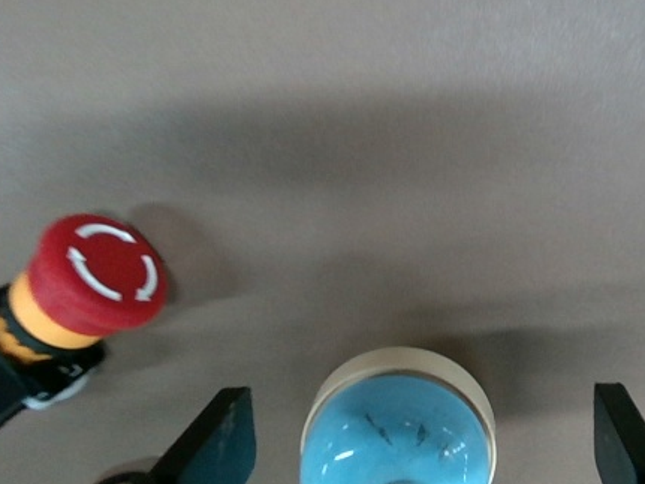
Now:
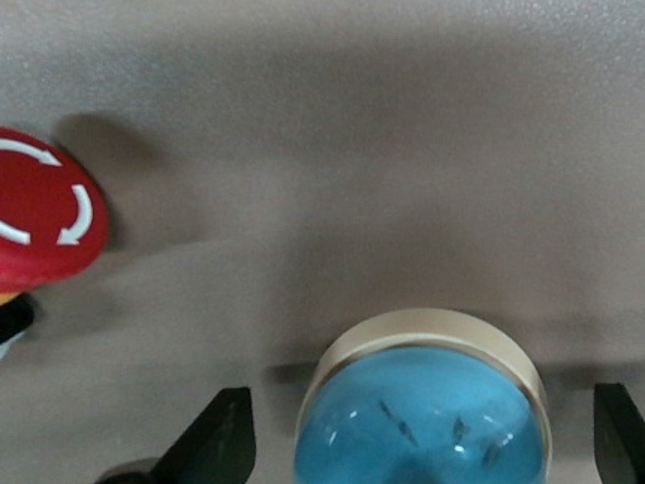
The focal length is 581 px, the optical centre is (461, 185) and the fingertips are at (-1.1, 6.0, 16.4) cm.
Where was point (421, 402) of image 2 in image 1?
[395, 415]
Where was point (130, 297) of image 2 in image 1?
[178, 339]
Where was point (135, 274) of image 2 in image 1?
[181, 322]
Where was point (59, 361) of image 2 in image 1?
[120, 390]
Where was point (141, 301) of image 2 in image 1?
[187, 342]
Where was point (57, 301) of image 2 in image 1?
[121, 344]
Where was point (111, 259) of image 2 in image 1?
[166, 311]
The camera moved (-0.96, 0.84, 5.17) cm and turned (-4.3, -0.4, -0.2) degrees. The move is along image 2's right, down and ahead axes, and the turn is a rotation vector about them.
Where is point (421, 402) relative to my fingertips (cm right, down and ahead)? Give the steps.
Match in image 1: (395, 415)
Lens distortion: small
Without the rotation = (395, 415) rotated by (4.3, 0.4, 0.2) degrees = (400, 366)
Disparity in y = 366 − 402 = -36 px
Pixels from centre = 366 − 185 = 181 px
Depth = (focal length × move down − pixels from centre × move ahead) / disparity = (581 × 0.84 − 181 × 5.17) / (-36) = (488.04 − 935.77) / (-36) = -447.73 / (-36) = 12.4 cm
Right of the camera = (x − centre x) × depth / focal length = (421 − 461) × 12.4 / 581 = -0.9 cm
Down from the camera = (y − centre y) × depth / focal length = (402 − 185) × 12.4 / 581 = 4.6 cm
Offset = (right, down, depth) − fingertips = (-0.9, 4.6, 12.4) − (-1.1, 6.0, 16.4) = (0.2, -1.4, -4.0) cm
Between the fingers? maybe
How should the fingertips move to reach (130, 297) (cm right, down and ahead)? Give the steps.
Match in image 1: (178, 339)
Lens distortion: small
Without the rotation = (178, 339) rotated by (4.3, 0.4, 0.2) degrees = (187, 292)
Disparity in x = 187 − 130 = 57 px
Pixels from centre = 187 − 461 = -274 px
Depth = (focal length × move right − pixels from centre × move ahead) / disparity = (581 × (-0.96) − (-274) × 5.17) / 57 = (-557.76 − (-1416.58)) / 57 = 858.82 / 57 = 15.1 cm
Right of the camera = (x − centre x) × depth / focal length = (130 − 461) × 15.1 / 581 = -8.6 cm
Down from the camera = (y − centre y) × depth / focal length = (297 − 185) × 15.1 / 581 = 2.9 cm
Offset = (right, down, depth) − fingertips = (-8.6, 2.9, 15.1) − (-1.1, 6.0, 16.4) = (-7.5, -3.1, -1.3) cm
Between the fingers? no
